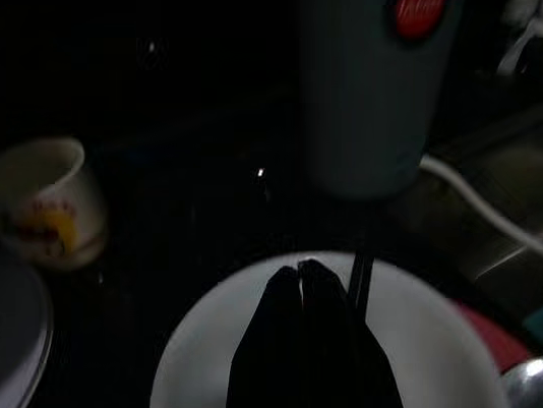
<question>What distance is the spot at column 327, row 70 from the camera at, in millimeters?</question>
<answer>Relative to the camera, the spot at column 327, row 70 sits at a depth of 293 mm.</answer>
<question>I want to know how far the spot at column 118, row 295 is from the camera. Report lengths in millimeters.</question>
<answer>The depth of the spot at column 118, row 295 is 301 mm.</answer>
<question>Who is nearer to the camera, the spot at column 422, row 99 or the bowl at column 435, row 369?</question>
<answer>From the camera's viewpoint, the closer of the spot at column 422, row 99 and the bowl at column 435, row 369 is the bowl at column 435, row 369.</answer>
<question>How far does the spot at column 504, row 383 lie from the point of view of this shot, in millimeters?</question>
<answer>The estimated depth of the spot at column 504, row 383 from the camera is 211 mm.</answer>
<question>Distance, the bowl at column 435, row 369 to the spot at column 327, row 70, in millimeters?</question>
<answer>The 3D distance between the bowl at column 435, row 369 and the spot at column 327, row 70 comes to 204 mm.</answer>
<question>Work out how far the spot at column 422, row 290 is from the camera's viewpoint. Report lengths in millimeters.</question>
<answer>Seen from the camera, the spot at column 422, row 290 lies at a depth of 213 mm.</answer>
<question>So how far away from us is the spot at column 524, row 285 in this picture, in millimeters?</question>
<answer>Relative to the camera, the spot at column 524, row 285 sits at a depth of 474 mm.</answer>
